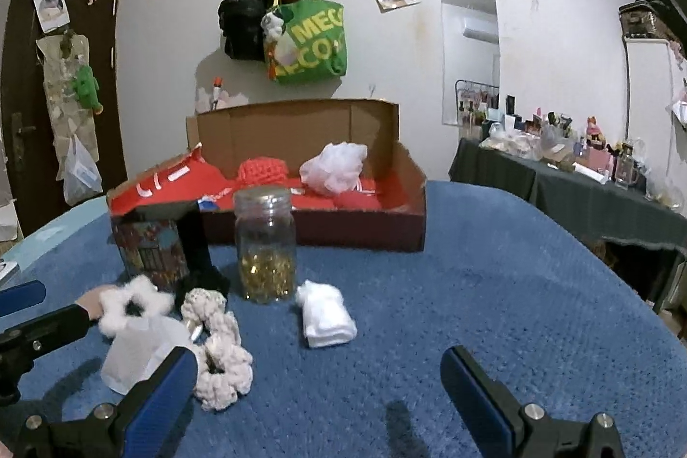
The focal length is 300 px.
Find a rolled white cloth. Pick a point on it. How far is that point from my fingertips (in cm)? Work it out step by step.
Where the fingertips would meet: at (319, 346), depth ≈ 12.9 cm
Rolled white cloth: at (327, 313), depth ≈ 17.3 cm
Forward = object depth - fingertip depth = 17.3 - 12.9 = 4.4 cm
Right of the fingertips ≈ 0.5 cm
Down from the fingertips ≈ -0.8 cm
Total distance = sqrt(forward^2 + right^2 + down^2) = sqrt(4.4^2 + 0.5^2 + (-0.8)^2) = 4.5 cm
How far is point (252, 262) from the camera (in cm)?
19.9
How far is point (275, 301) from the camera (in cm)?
21.1
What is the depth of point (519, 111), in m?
1.052
